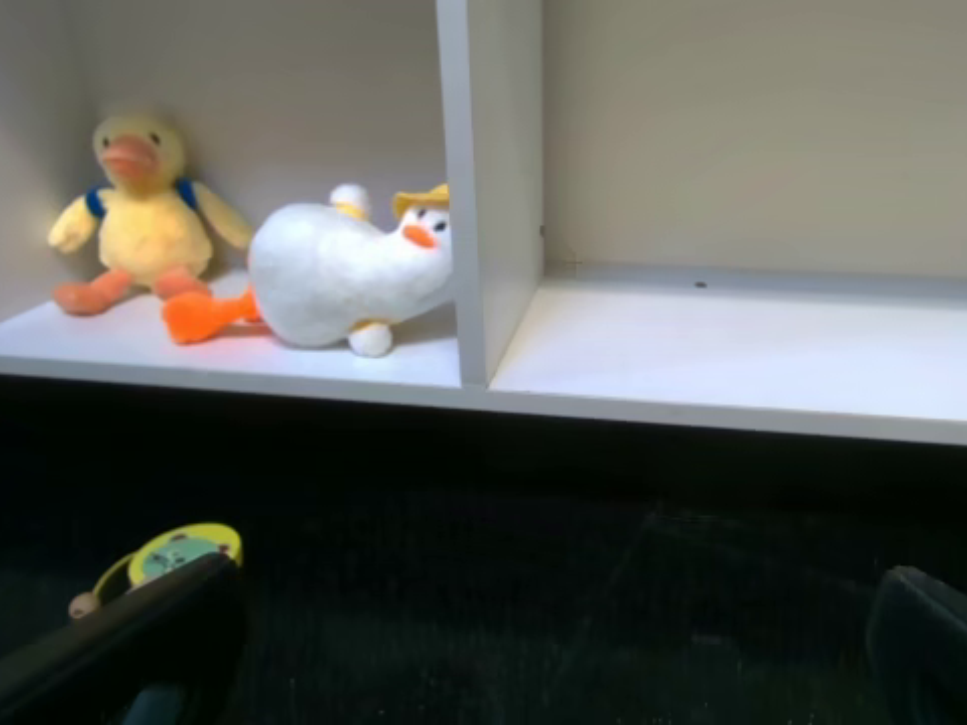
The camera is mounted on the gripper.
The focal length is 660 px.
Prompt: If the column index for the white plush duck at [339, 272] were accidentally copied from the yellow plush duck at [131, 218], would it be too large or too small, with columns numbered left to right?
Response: too small

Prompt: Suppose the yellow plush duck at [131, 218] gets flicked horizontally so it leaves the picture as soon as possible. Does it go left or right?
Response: left

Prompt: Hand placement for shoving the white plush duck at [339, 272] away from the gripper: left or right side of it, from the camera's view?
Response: right

